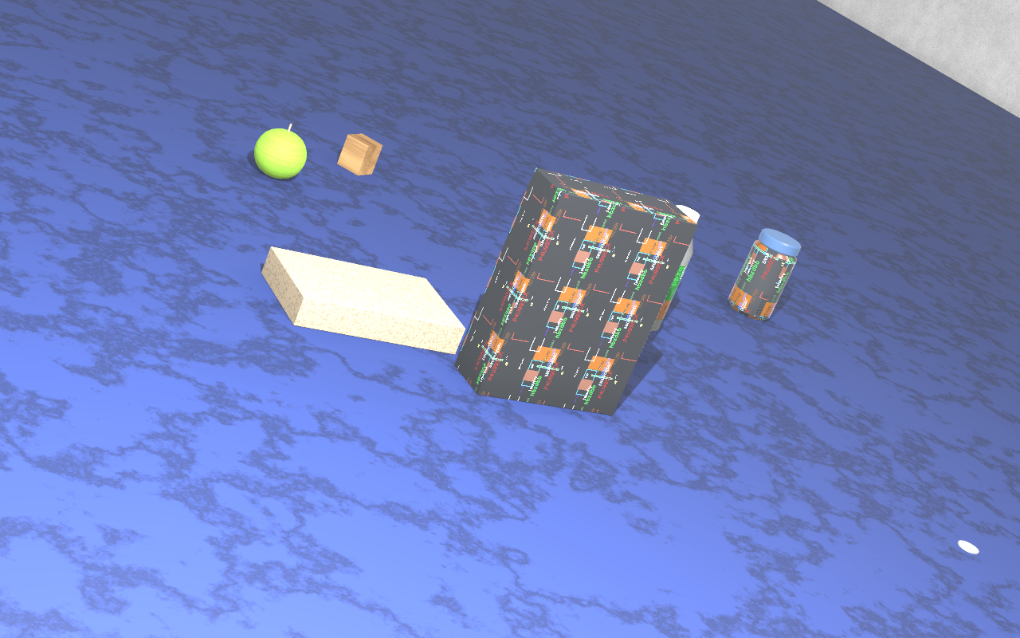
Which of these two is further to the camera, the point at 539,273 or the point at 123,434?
the point at 539,273

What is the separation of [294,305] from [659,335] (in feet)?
1.802

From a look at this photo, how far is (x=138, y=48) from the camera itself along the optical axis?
226.4cm

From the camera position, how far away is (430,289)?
1.745 metres

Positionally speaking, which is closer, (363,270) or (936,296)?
(363,270)

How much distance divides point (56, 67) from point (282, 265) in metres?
0.578

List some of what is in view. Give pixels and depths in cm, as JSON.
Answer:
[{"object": "box", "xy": [361, 301], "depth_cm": 163.8}]

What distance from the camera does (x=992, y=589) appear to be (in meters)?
1.672

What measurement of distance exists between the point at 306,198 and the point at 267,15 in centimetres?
85.8

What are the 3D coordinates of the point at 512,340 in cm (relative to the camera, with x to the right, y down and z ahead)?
(0.3, 2.0, 160.7)

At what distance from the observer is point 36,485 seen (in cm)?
117.0

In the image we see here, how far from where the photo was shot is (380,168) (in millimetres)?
2186

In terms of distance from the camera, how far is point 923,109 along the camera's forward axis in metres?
4.765

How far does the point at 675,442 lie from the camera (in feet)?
5.599

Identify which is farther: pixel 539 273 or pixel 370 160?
pixel 370 160

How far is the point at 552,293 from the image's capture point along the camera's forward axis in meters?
1.601

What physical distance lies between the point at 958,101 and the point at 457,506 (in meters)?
4.208

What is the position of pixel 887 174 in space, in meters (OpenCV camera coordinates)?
(0.802, -0.307, 3.591)
